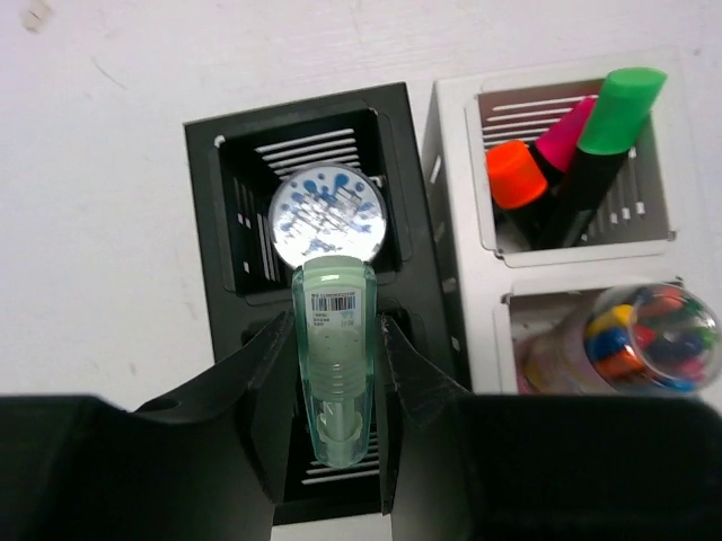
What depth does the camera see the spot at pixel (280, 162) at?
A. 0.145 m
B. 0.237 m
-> B.
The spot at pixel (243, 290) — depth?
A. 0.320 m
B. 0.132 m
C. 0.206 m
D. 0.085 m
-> C.
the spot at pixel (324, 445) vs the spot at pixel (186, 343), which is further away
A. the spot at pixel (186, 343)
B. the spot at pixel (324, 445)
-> A.
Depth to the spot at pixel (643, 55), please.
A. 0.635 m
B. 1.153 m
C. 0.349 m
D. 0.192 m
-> D.
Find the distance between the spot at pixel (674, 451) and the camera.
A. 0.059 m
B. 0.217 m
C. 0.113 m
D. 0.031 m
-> D.
